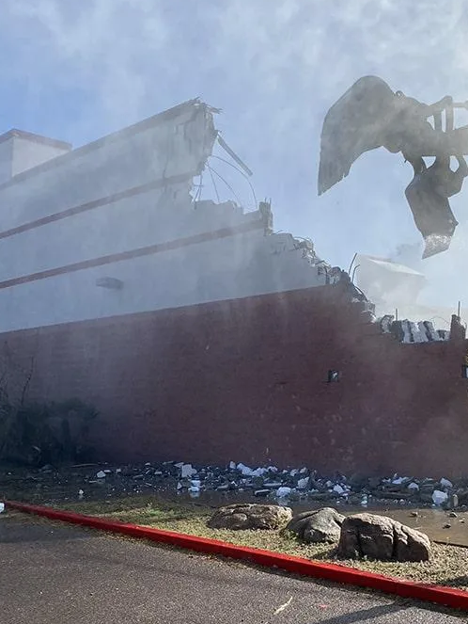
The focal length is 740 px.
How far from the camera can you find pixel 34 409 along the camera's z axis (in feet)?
52.2

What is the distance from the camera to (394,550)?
260 inches

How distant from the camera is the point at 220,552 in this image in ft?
23.4

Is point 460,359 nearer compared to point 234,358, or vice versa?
point 460,359

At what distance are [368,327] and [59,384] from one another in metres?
9.05

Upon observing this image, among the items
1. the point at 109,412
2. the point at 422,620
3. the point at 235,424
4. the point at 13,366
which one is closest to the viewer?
the point at 422,620

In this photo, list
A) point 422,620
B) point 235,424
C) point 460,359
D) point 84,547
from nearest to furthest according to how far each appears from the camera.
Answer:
point 422,620 → point 84,547 → point 460,359 → point 235,424

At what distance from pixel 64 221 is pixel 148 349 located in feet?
18.9

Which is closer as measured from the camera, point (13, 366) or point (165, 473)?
point (165, 473)

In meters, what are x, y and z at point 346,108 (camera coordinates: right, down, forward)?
(1.32, -2.37, 8.76)

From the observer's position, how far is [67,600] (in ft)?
18.1

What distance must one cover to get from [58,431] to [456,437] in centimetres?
880

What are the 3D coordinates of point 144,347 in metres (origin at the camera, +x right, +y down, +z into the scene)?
(-1.90, 0.77, 15.97)

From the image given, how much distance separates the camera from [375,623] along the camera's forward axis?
189 inches

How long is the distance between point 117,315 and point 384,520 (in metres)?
11.1

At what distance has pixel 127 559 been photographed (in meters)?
7.00

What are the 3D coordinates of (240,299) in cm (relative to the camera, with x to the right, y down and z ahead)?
(12, -22, 1398)

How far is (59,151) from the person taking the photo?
25.3m

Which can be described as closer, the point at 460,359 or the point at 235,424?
the point at 460,359

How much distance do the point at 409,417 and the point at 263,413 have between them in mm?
3010

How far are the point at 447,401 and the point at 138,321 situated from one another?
7.58 m

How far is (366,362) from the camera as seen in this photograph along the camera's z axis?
39.0ft

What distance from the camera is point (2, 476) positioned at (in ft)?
46.9
